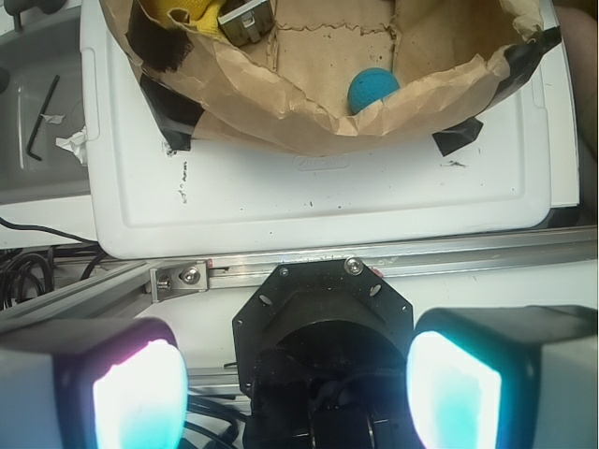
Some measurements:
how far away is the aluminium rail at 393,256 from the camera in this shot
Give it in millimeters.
268 millimeters

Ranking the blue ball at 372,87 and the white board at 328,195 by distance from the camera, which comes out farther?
the white board

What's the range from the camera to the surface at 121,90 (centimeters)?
28.2 centimeters

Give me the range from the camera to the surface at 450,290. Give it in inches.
10.5 inches

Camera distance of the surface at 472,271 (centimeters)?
26.4 centimeters

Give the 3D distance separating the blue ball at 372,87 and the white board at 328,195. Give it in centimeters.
9.3 centimeters

